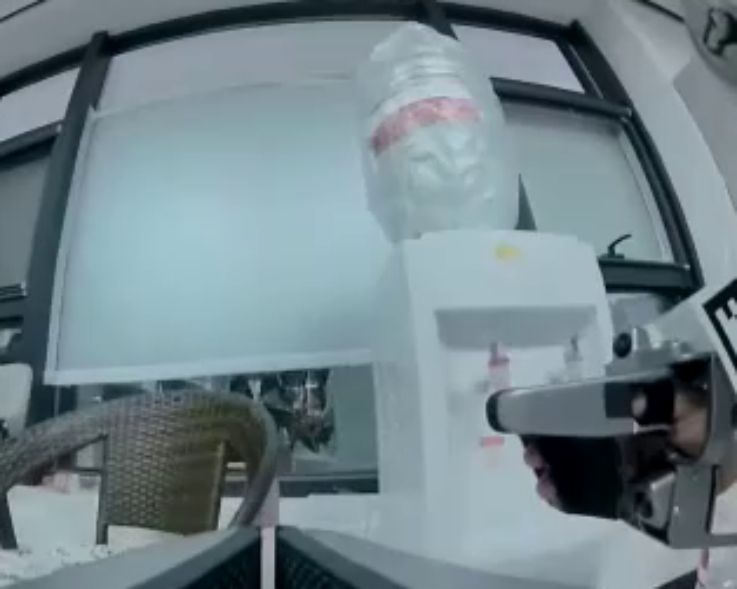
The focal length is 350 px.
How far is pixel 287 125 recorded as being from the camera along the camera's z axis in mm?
1329

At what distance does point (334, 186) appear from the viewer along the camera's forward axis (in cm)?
126.0

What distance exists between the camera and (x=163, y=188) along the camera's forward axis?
3.827 feet

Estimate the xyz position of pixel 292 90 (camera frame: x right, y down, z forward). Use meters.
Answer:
(-0.278, -0.868, 1.400)

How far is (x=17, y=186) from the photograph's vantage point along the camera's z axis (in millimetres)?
1107

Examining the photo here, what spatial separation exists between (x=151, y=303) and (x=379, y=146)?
34.47 inches

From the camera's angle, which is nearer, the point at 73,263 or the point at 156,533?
the point at 156,533

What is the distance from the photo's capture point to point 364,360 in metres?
1.075

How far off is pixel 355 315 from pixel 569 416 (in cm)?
96.0

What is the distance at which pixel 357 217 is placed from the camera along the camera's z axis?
1.234 meters

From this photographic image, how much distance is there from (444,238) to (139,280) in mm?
1039

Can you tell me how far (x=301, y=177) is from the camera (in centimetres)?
125.4

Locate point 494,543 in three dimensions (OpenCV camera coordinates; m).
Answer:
(0.168, 0.287, 0.369)

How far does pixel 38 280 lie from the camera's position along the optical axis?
892 mm

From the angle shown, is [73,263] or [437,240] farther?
[73,263]

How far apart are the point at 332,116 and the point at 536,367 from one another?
1258 mm

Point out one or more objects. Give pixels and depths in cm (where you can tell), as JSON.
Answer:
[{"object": "dispenser", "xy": [496, 348], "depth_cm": 42.1}, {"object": "clear bottle", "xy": [430, 149]}]

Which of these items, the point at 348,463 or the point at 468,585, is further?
the point at 348,463
